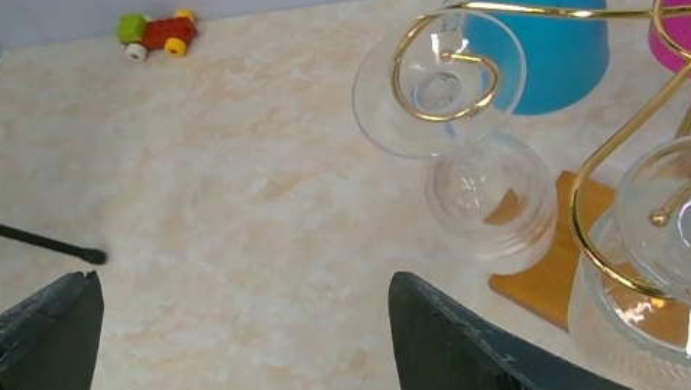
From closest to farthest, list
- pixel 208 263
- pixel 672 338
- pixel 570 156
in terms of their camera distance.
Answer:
pixel 672 338 < pixel 570 156 < pixel 208 263

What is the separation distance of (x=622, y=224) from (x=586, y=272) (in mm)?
31

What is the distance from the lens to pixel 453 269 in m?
0.57

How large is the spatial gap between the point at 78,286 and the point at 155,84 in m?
0.73

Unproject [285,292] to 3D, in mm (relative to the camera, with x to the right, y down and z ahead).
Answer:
(-60, 95, 610)

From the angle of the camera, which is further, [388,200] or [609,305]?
[388,200]

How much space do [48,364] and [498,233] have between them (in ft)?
0.93

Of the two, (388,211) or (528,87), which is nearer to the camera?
(528,87)

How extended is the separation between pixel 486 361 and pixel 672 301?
5.06 inches

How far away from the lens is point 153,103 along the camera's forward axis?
79.0 cm

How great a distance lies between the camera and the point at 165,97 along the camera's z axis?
0.79 meters

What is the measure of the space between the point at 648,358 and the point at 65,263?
653 millimetres

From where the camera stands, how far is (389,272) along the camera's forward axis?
0.59 meters

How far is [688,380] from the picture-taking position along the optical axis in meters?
0.23

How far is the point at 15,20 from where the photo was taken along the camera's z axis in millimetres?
879

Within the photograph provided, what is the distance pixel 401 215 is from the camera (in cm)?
61.2

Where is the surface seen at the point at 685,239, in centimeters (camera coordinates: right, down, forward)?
(9.8, 1.3, 19.6)

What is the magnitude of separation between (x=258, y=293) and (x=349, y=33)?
1.063ft

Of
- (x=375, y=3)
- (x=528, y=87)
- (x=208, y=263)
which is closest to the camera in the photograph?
(x=528, y=87)

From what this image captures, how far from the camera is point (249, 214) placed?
0.67 metres

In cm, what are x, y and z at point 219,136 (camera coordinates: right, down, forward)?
(-15.1, -6.9, 72.8)

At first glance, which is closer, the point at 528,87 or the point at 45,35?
the point at 528,87

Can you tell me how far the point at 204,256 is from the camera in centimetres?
65.8
